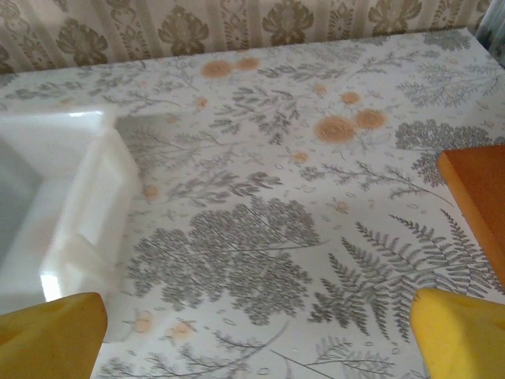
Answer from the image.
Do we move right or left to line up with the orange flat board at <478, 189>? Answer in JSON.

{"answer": "right"}

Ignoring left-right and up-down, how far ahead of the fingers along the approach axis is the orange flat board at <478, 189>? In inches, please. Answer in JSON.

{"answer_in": 6.0}

